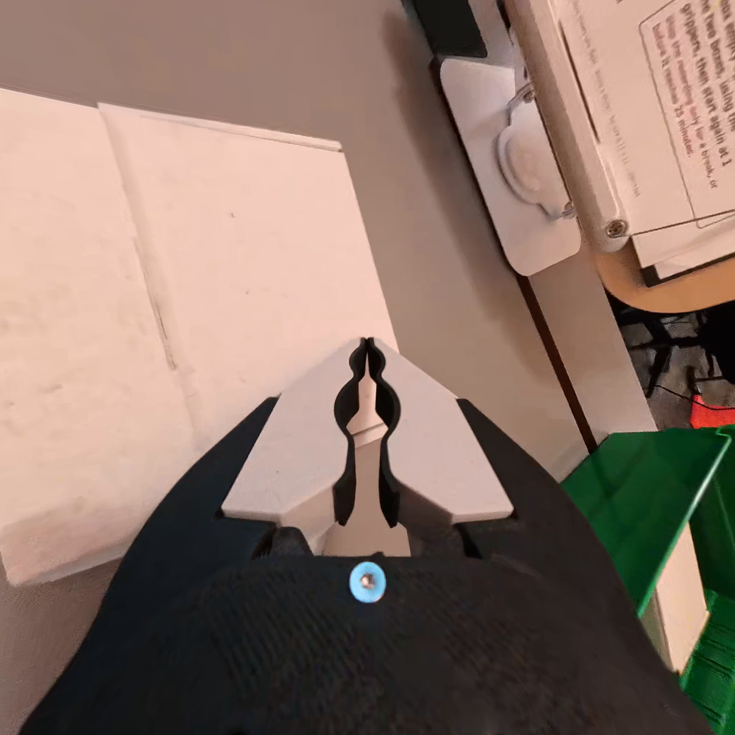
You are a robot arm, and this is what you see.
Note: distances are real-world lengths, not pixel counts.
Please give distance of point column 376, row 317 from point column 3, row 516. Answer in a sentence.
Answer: The distance separating point column 376, row 317 and point column 3, row 516 is roughly 5.8 in.
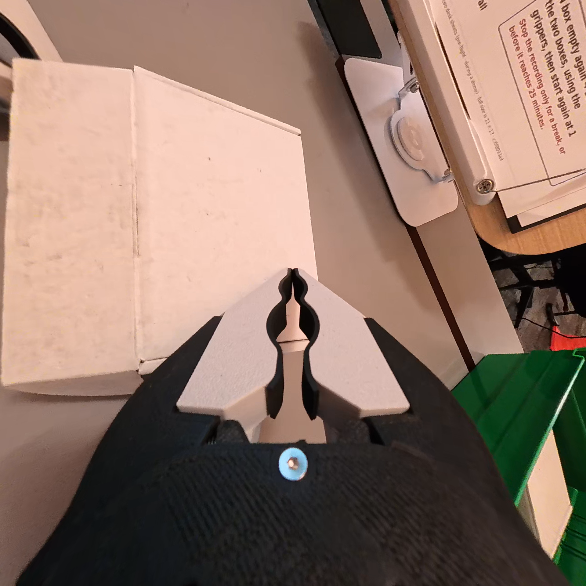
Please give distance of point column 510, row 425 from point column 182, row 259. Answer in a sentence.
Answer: The distance separating point column 510, row 425 and point column 182, row 259 is roughly 11.6 in.
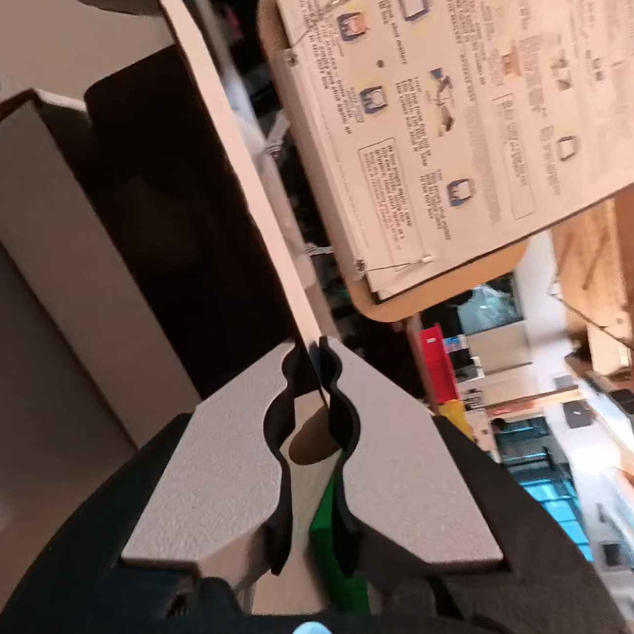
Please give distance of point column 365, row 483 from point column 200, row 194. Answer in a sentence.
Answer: The distance separating point column 365, row 483 and point column 200, row 194 is roughly 5.2 in.
